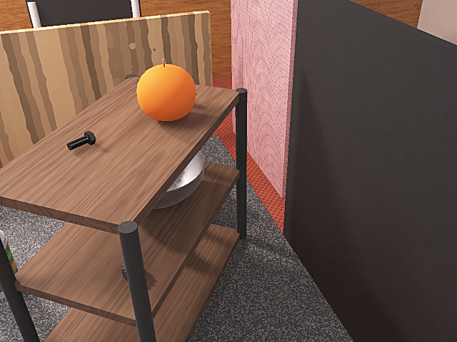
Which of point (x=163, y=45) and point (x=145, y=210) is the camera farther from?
point (x=163, y=45)
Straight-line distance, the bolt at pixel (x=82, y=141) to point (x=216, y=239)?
about 365 millimeters
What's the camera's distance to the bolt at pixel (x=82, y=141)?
about 568 millimeters
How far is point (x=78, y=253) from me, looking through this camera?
about 622 millimeters
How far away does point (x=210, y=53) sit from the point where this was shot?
about 1162 millimeters
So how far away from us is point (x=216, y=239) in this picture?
about 854 millimeters
